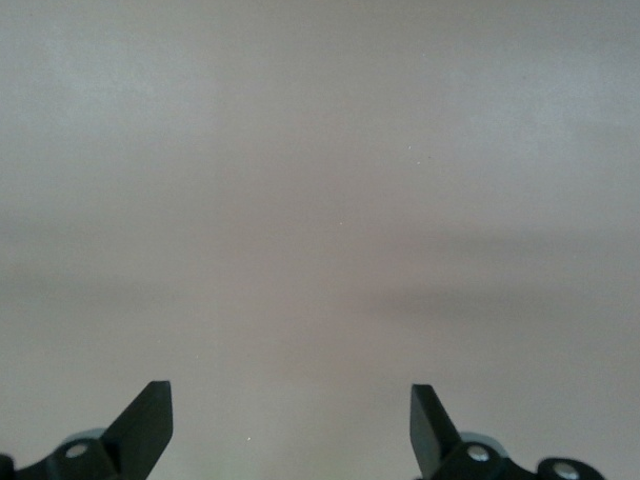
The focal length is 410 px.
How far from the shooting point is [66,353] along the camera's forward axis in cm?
58.1

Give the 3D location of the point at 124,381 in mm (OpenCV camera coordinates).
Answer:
(-287, 208, 594)

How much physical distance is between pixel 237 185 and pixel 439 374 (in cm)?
39.7

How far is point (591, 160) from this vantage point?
52.9cm

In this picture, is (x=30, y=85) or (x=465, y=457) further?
(x=30, y=85)

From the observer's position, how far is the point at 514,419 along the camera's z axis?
2.031ft

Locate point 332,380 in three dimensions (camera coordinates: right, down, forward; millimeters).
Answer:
(18, 207, 598)

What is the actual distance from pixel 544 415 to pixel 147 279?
24.59 inches

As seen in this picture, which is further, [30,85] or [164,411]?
[30,85]

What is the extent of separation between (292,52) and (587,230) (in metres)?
0.46

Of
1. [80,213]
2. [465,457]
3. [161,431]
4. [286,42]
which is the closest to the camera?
[465,457]

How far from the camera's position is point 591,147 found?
525 mm

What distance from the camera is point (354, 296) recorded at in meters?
0.57

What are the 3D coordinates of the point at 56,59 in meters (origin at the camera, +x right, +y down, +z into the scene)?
(-0.317, -0.217, 0.489)

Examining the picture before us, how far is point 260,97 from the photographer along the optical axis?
0.50 m

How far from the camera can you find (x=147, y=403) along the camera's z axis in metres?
0.13

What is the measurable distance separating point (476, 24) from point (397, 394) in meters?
0.51

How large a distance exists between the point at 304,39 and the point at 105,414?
59.9cm

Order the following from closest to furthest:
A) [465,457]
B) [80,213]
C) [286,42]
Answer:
1. [465,457]
2. [286,42]
3. [80,213]

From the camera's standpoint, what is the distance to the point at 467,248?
554mm

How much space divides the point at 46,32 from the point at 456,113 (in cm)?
50.3

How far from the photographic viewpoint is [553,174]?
532mm

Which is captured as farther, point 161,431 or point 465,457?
point 161,431
